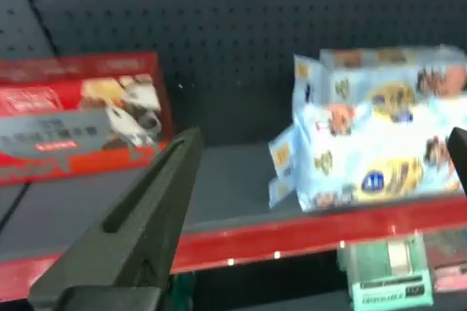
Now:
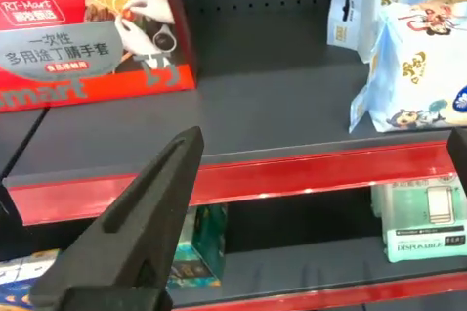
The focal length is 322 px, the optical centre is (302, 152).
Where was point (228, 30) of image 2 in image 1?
[203, 106]
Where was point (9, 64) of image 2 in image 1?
[1, 144]
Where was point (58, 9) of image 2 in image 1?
[55, 99]
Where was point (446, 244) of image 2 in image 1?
[407, 294]
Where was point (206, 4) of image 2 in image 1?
[184, 82]
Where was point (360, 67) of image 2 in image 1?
hidden
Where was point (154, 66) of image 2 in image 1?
[138, 143]
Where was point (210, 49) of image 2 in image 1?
[187, 123]
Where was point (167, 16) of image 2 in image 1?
[154, 103]
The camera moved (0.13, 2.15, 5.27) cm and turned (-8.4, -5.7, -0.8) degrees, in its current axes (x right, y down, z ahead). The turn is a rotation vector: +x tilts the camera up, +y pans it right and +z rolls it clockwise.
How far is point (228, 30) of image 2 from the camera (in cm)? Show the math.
Match in image 1: (203, 106)
Lens distortion: small
Corrected for the turn = (203, 106) rotated by (8.4, 5.7, 0.8) degrees = (236, 57)
Parallax in y = 57 - 30 = 27 px
Pixels from centre = 57 - 152 = -95 px
Depth = (focal length * move down - pixels from centre * move ahead) / parallax = (322 * 2.15 - (-95) * 5.27) / 27 = (692.3 - (-500.65)) / 27 = 1192.95 / 27 = 44.2 cm
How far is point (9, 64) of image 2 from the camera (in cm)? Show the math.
Match in image 1: (1, 144)
Lens distortion: small
Corrected for the turn = (1, 144) rotated by (8.4, 5.7, 0.8) degrees = (53, 95)
Parallax in x = 53 - 9 = 44 px
Pixels from centre = 53 - 302 = -249 px
Depth = (focal length * move right - pixels from centre * move ahead) / parallax = (322 * 0.13 - (-249) * 5.27) / 44 = (41.86 - (-1312.23)) / 44 = 1354.09 / 44 = 30.8 cm
